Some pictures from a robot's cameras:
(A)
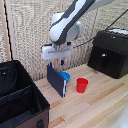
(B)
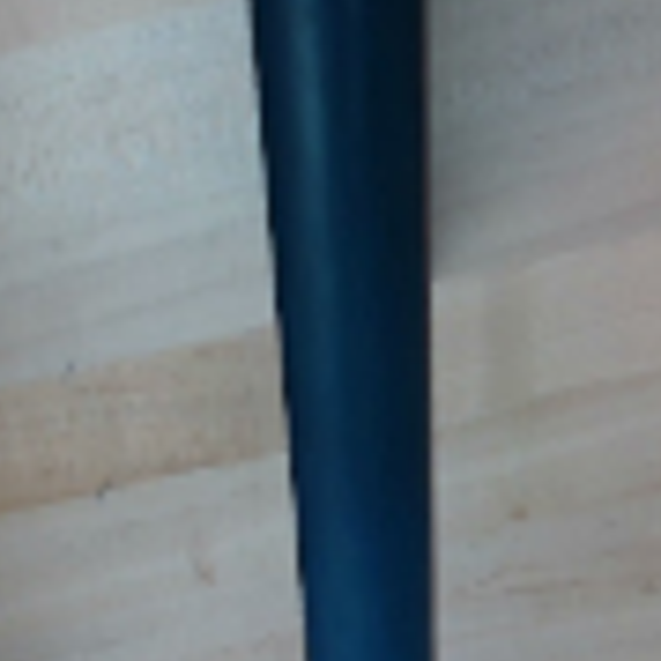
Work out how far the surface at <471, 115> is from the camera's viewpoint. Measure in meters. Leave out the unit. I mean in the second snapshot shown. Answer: 0.230
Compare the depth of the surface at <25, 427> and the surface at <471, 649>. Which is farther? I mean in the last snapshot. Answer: surface at <471, 649>
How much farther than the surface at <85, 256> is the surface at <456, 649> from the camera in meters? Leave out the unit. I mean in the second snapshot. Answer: 0.064
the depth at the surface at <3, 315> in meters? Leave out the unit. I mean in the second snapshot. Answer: 0.252
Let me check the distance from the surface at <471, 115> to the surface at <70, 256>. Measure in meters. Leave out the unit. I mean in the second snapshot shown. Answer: 0.108
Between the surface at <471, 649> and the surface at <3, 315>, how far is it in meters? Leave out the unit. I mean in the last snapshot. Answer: 0.169
